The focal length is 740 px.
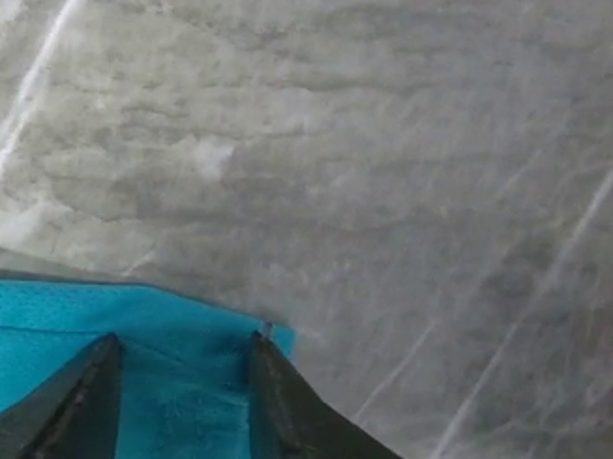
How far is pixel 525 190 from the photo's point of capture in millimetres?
159

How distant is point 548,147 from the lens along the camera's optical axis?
0.516ft

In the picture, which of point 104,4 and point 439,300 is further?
point 439,300

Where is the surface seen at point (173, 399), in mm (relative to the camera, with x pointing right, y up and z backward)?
(-28, -36, -151)

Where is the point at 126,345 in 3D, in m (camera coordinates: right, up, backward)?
(-0.036, -0.024, -0.145)

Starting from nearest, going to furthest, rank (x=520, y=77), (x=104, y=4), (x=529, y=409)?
(x=104, y=4), (x=520, y=77), (x=529, y=409)

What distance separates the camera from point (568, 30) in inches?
5.96

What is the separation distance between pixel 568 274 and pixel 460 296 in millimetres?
25

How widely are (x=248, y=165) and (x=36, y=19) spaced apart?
1.86 inches

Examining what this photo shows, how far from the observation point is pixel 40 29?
0.419 ft

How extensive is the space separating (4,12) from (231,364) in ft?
0.27

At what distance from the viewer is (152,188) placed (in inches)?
5.53

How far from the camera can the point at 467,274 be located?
162mm

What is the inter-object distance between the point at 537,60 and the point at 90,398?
10.6cm

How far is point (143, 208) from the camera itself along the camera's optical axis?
141mm

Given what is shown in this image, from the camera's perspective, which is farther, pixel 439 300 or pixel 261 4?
pixel 439 300

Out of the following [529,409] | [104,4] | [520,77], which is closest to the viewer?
[104,4]

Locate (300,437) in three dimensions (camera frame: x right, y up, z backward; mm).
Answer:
(-1, -26, -92)

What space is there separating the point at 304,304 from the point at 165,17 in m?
0.06

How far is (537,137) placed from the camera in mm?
156

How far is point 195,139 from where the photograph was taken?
0.14m

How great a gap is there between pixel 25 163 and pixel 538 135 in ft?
0.33
